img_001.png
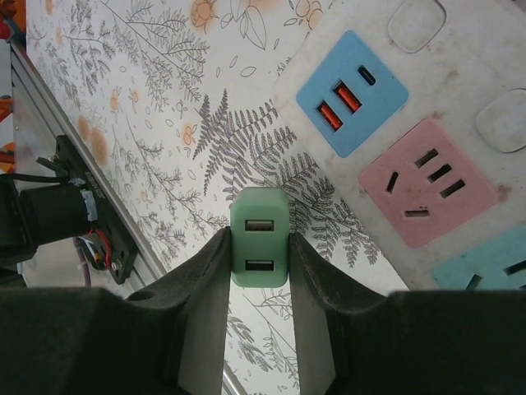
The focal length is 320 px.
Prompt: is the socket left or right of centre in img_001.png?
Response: right

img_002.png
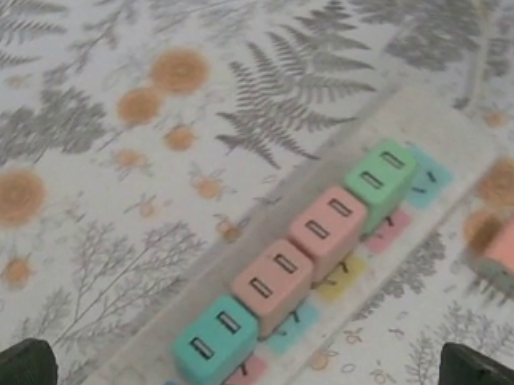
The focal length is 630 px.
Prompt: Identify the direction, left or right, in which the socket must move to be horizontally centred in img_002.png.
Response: left

